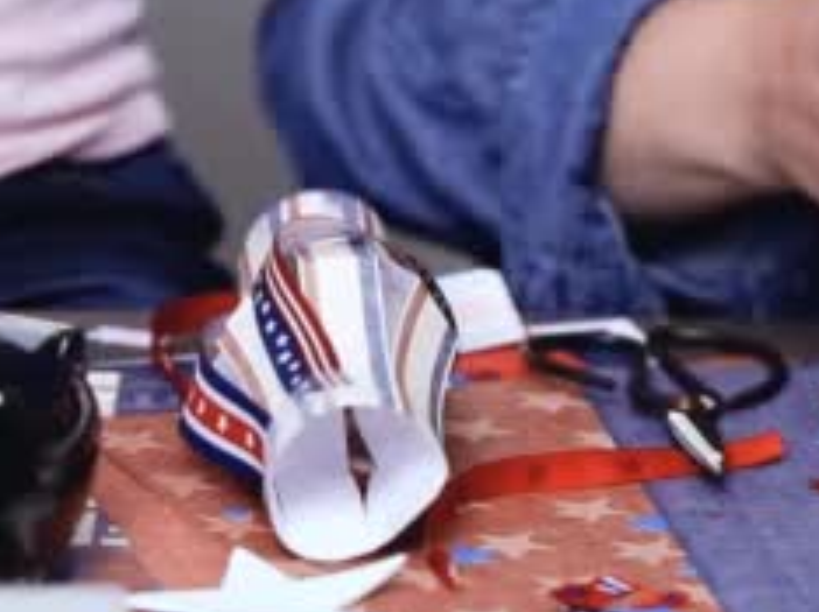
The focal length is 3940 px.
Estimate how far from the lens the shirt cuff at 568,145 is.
Around 153 centimetres.

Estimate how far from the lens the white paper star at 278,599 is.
Roughly 108 centimetres from the viewpoint.

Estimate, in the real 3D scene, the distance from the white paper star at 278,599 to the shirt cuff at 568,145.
It's about 49 centimetres.

